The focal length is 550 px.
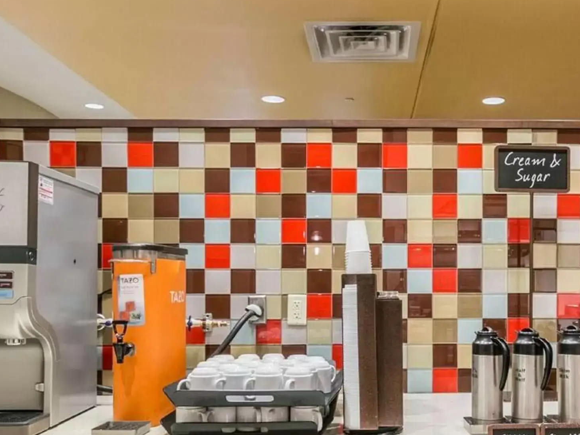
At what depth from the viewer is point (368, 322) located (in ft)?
4.73

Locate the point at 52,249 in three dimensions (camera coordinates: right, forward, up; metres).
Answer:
(-0.66, 1.72, -0.10)

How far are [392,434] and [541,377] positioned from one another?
441mm

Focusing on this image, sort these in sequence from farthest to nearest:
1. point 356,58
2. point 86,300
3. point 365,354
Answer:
point 356,58
point 86,300
point 365,354

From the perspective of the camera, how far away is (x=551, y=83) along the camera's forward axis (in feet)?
12.1

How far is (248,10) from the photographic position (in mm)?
3054

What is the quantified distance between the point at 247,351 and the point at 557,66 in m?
2.75

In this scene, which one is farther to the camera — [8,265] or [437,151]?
[437,151]

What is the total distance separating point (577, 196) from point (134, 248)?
61.0 inches

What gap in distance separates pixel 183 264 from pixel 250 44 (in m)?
2.00

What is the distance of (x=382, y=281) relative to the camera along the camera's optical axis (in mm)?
2022

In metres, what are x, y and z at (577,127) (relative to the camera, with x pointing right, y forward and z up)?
(1.08, 1.94, 0.34)

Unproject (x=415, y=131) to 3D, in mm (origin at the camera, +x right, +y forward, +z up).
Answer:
(476, 2048, 319)

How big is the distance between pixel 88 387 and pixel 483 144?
5.25 feet

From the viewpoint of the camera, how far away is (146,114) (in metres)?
5.00

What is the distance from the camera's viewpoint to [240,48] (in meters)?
3.54

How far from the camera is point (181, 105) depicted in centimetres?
474

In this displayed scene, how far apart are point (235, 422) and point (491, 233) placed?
1.14m

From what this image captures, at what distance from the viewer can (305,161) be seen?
6.92 ft

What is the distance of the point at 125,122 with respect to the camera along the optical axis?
7.29 ft

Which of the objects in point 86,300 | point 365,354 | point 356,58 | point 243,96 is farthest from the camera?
point 243,96

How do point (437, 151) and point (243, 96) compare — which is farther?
point (243, 96)

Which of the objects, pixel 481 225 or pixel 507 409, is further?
pixel 481 225
